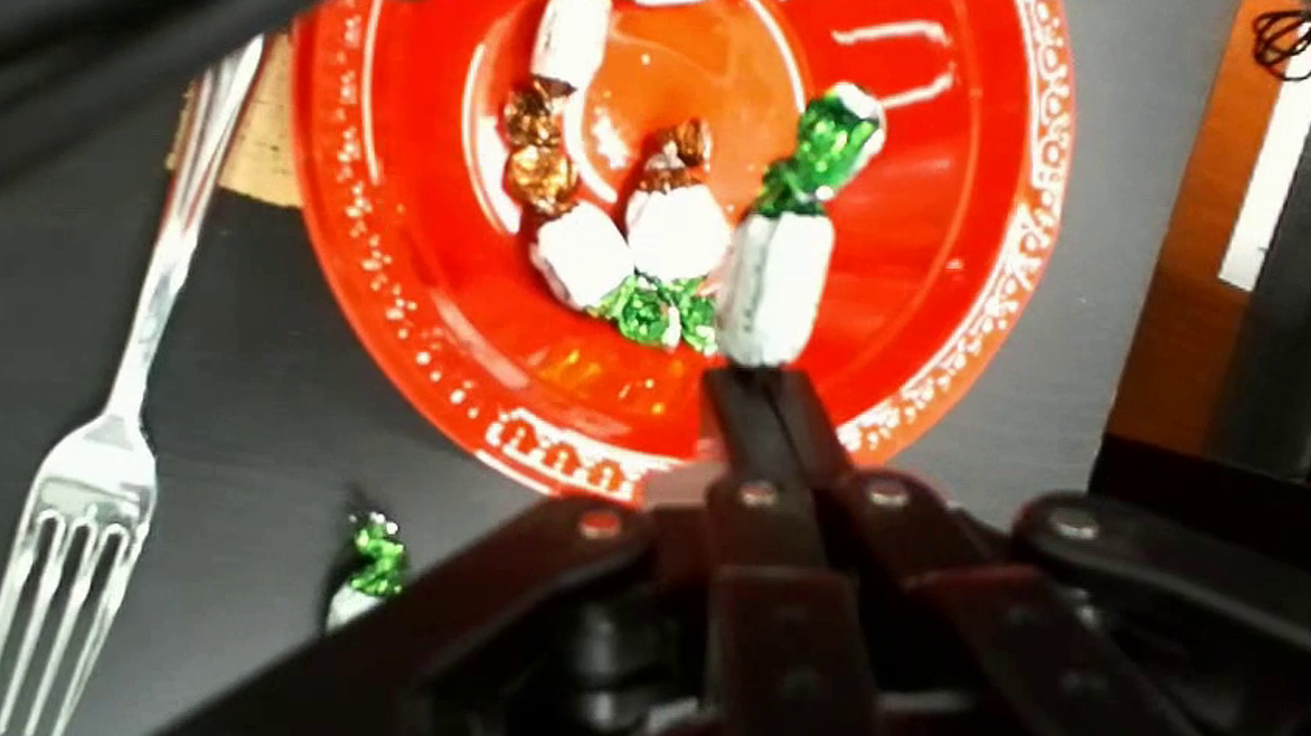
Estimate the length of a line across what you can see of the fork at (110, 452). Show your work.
True size ≈ 16.6 cm
Edges: (3, 735), (259, 66)
Apparent size = √((259 - 3)² + (735 - 66)²) = 716 px
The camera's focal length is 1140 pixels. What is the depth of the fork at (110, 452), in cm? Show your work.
Distance = focal length · true size / apparent size = 1140 · 16.6 / 716 = 26.4 cm
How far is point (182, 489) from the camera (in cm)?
27.0
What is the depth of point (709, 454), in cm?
15.0
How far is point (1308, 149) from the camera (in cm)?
131.2
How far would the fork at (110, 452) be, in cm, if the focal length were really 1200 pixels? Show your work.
Distance = focal length · true size / apparent size = 1200 · 16.6 / 716 = 27.8 cm
